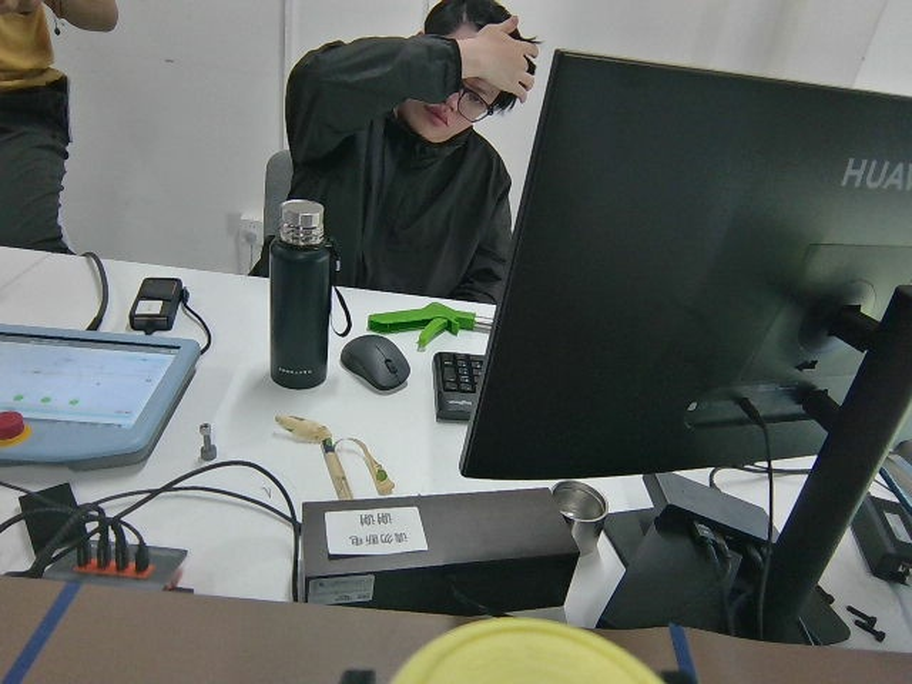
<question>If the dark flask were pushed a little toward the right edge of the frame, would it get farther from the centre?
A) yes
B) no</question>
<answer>B</answer>
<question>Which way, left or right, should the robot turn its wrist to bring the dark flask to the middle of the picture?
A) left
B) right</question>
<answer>A</answer>
